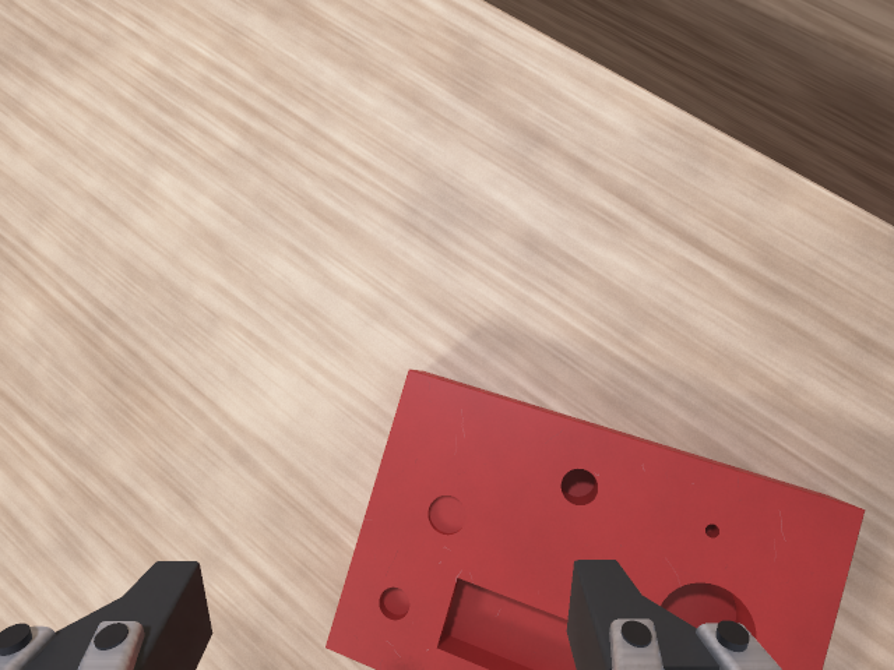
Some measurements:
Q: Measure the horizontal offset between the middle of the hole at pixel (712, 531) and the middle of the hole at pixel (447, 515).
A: Approx. 4.2 inches.
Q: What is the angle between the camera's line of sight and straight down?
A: Approx. 12°.
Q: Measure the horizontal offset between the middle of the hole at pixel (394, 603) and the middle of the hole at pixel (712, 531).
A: Approx. 5.3 inches.
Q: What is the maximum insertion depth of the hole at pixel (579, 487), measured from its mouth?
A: Approx. 0.7 inches.
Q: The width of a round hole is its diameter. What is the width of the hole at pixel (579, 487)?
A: Approx. 0.6 inches.
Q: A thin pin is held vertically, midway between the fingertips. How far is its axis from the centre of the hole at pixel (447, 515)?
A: Approx. 0.8 inches.
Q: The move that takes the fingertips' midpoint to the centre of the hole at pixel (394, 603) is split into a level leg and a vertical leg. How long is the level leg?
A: Approx. 2.5 inches.
